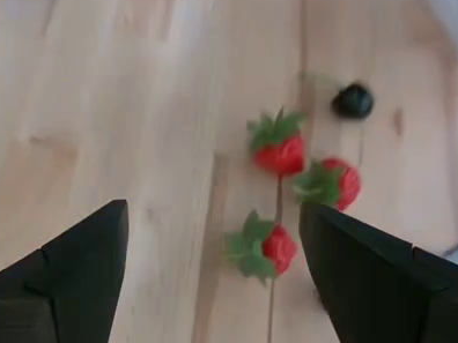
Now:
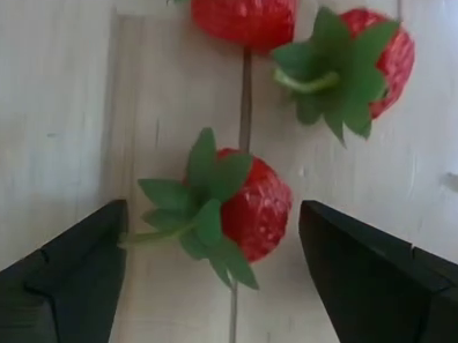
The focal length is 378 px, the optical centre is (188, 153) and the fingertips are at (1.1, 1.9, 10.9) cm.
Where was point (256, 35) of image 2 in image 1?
[284, 168]
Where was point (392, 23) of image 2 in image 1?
[348, 167]
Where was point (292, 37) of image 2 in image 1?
[301, 169]
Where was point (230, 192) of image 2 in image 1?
[265, 237]
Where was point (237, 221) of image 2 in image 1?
[269, 249]
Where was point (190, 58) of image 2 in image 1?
[252, 176]
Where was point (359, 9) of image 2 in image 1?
[332, 159]
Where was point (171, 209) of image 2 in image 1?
[242, 244]
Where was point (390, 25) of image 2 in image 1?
[345, 168]
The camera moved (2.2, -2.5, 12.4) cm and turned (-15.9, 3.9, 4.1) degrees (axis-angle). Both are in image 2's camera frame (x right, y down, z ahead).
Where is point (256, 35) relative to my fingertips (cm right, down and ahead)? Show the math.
In image 1: (284, 168)
Lens distortion: small, but the point shifts too little to triangulate reliably
Estimated depth ≈ 10.6 cm
Right of the camera = (x - centre x) * depth / focal length = (256 - 188) * 10.6 / 378 = 1.9 cm
Down from the camera = (y - centre y) * depth / focal length = (35 - 153) * 10.6 / 378 = -3.3 cm
Offset = (right, down, depth) - fingertips = (1.9, -3.3, 10.6) - (1.1, 1.9, 10.9) = (0.8, -5.2, -0.3) cm
Between the fingers? no
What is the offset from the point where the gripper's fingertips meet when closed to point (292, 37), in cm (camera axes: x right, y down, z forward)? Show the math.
In image 1: (301, 169)
Lens distortion: small
With the camera's turn undone = (301, 169) rotated by (15.9, -3.9, -4.1) degrees = (273, 56)
Shift in x = 273 - 292 = -19 px
Pixels from centre = 273 - 188 = 85 px
Depth = (focal length * move right - pixels from centre * move ahead) / shift = (378 * 2.2 - 85 * 12.4) / (-19) = (831.6 - 1054) / (-19) = -222.4 / (-19) = 11.7 cm
Right of the camera = (x - centre x) * depth / focal length = (292 - 188) * 11.7 / 378 = 3.2 cm
Down from the camera = (y - centre y) * depth / focal length = (37 - 153) * 11.7 / 378 = -3.6 cm
Offset = (right, down, depth) - fingertips = (3.2, -3.6, 11.7) - (1.1, 1.9, 10.9) = (2.1, -5.5, 0.8) cm
Between the fingers? no
